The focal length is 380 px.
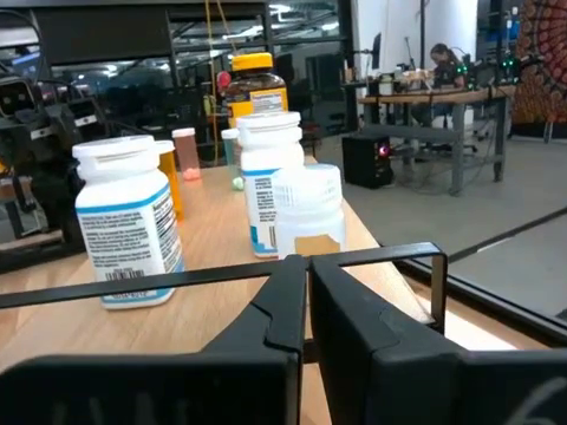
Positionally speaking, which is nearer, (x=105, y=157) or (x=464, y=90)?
(x=105, y=157)

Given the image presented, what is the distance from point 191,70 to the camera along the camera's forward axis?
4.210 m

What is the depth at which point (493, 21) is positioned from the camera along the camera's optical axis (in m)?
4.298

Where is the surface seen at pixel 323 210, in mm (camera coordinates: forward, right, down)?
(191, 19, -1)

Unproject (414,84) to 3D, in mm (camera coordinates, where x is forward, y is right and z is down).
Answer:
(3474, 1176, -1157)

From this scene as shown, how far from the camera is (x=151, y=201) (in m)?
0.213

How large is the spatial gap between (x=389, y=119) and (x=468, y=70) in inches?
39.16

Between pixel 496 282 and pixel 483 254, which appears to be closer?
pixel 496 282

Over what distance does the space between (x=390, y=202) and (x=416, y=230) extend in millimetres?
631

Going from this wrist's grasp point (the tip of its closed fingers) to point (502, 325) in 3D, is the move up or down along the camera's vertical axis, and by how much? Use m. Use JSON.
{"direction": "down", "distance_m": 0.086}

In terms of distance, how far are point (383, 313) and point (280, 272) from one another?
1.12 inches

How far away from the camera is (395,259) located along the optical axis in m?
0.178

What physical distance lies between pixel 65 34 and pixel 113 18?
490 millimetres

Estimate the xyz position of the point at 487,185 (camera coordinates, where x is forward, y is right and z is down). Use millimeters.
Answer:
(3336, 1756, -230)

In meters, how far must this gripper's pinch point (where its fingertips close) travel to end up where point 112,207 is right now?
0.138

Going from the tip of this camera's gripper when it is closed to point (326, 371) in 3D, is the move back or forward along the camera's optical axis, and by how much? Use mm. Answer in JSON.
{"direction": "back", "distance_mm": 25}

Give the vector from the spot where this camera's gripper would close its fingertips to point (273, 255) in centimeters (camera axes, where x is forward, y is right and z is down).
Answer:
(14.2, -1.5, 1.1)

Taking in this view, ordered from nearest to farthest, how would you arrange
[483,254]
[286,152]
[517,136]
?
[286,152] < [483,254] < [517,136]

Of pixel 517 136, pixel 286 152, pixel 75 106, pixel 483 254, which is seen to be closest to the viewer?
pixel 286 152

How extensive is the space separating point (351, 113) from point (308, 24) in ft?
4.031

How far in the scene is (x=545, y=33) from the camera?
4211 millimetres

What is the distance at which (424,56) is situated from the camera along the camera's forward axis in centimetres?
431.6

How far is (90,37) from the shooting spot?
12.255 ft

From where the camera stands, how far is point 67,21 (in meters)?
3.640

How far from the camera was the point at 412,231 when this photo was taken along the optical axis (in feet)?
8.664

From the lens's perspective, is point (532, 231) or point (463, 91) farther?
point (463, 91)

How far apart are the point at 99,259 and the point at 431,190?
11.456 ft
